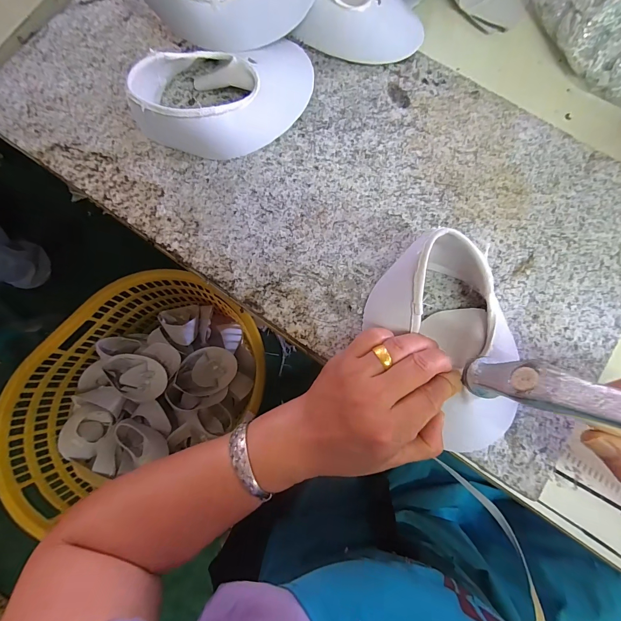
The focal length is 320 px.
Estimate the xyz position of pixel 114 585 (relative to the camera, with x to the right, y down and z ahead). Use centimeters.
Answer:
(-13.8, 19.3, 22.7)

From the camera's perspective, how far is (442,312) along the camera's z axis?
0.26 meters

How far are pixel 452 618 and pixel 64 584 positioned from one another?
0.26 m

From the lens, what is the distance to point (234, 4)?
0.26 m

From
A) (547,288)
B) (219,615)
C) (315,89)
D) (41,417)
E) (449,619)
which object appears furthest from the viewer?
(41,417)

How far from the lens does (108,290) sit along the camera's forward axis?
30.27 inches

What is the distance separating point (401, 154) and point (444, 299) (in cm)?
13.8

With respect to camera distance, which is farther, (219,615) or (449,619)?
(219,615)

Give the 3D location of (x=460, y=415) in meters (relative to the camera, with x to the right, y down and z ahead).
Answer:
(0.112, 0.078, 0.240)

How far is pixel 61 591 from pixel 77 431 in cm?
75.6

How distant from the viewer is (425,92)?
308mm

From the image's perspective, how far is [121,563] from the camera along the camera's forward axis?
0.771 feet

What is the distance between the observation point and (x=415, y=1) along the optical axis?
34.7cm

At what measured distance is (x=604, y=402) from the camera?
14.4cm

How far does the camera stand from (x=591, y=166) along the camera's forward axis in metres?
0.29

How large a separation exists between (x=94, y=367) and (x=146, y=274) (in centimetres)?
32.4

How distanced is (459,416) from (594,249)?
0.629ft

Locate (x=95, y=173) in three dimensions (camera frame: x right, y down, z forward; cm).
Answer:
(-19.3, -12.4, 29.0)

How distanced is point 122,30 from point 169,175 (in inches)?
6.63

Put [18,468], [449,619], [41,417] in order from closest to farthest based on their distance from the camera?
[449,619] → [18,468] → [41,417]

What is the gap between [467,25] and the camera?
0.35 m

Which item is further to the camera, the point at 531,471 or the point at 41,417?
the point at 41,417

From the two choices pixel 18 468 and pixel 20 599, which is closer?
pixel 20 599
